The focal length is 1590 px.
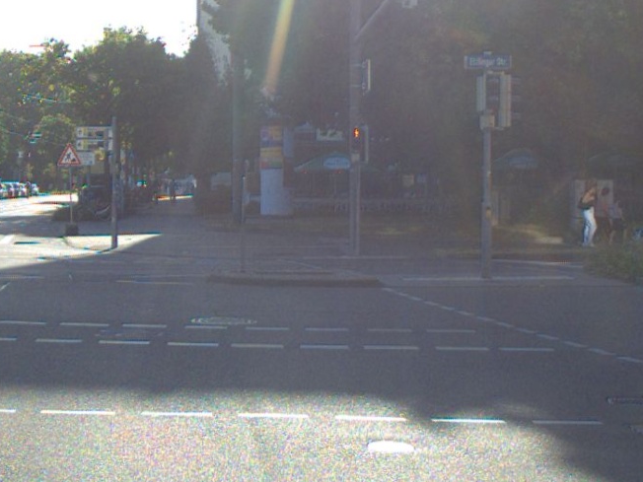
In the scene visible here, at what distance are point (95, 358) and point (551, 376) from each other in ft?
13.8

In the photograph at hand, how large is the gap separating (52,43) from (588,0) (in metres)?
41.2

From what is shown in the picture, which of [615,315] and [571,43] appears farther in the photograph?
[571,43]

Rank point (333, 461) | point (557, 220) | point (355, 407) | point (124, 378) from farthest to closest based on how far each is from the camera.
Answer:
point (557, 220)
point (124, 378)
point (355, 407)
point (333, 461)

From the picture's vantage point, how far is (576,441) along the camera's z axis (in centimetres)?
1056

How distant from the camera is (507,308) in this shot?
68.6 ft

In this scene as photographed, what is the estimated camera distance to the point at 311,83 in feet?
151

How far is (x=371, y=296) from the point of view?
22.5 meters

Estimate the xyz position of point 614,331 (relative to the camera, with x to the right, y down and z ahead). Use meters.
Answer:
(3.31, 0.97, 18.22)

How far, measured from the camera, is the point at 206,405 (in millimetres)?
11772

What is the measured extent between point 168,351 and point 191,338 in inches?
56.9

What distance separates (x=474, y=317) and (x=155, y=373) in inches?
266

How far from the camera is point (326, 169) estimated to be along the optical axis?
77051 millimetres

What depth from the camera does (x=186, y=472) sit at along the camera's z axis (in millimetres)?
9009

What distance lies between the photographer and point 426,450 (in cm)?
1000

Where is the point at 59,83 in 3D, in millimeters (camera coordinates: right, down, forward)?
(-12932, -7430, 77864)

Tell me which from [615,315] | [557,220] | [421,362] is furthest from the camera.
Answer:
[557,220]

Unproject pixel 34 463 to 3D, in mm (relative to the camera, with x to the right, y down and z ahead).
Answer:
(-1653, 1220, 9107)

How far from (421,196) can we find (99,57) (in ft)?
57.6

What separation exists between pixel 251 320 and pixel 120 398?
273 inches

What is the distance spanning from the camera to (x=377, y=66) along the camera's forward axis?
146ft

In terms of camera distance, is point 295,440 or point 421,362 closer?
point 295,440

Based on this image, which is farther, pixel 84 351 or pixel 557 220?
pixel 557 220
